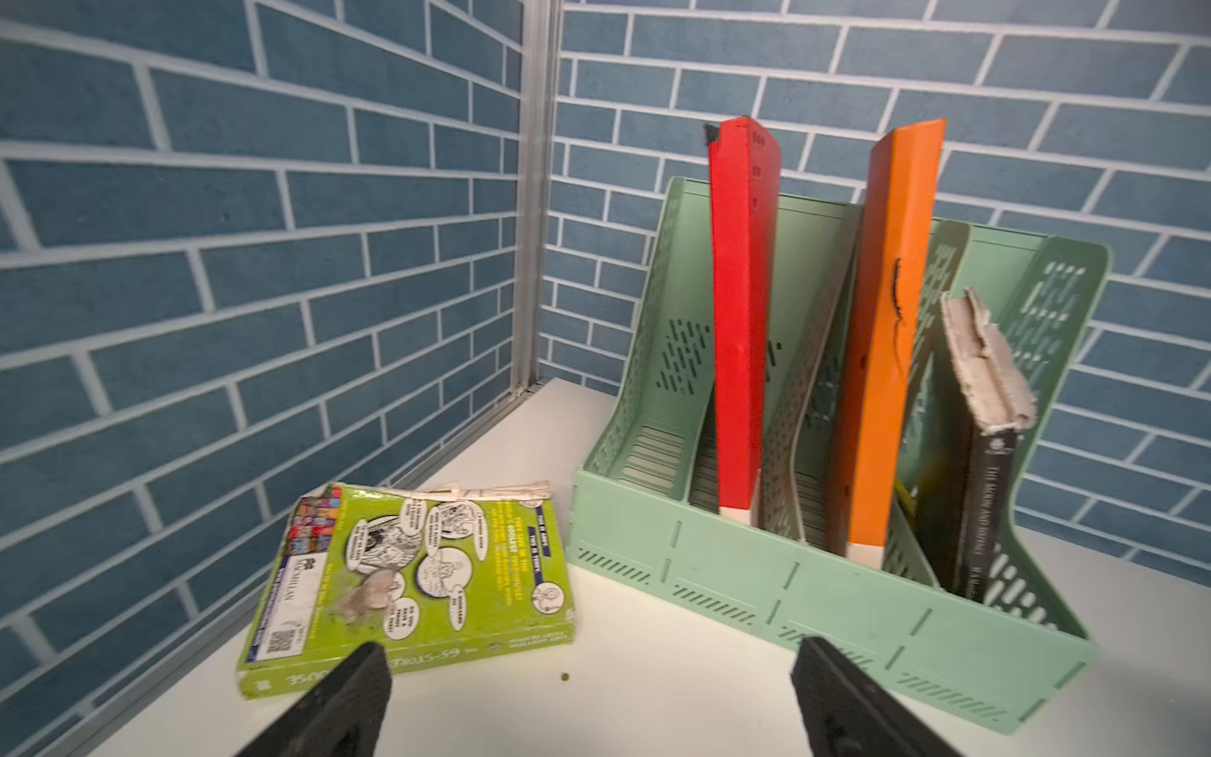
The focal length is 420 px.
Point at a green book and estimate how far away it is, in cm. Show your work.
Location: (435, 574)
Endpoints: (378, 489), (410, 670)
Apparent span = √((410 − 378)² + (670 − 489)²) = 184 px
Physical span ≈ 13.4 cm
Depth = focal length × physical span / apparent span = 420 × 13.4 / 184 = 30.6 cm
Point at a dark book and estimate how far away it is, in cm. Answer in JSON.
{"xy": [981, 400], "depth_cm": 22.7}
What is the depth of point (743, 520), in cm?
28.9
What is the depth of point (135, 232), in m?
0.23
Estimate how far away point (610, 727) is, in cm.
25.3
